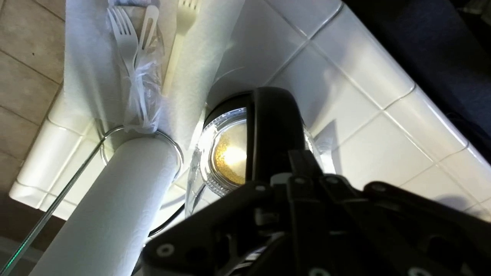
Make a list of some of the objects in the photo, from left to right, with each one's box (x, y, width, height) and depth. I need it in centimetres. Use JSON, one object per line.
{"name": "white paper towel roll", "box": [30, 138, 149, 138], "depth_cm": 28.3}
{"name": "white plastic fork", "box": [107, 7, 40, 114], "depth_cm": 32.2}
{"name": "clear plastic wrapper", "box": [118, 6, 46, 127], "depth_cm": 36.5}

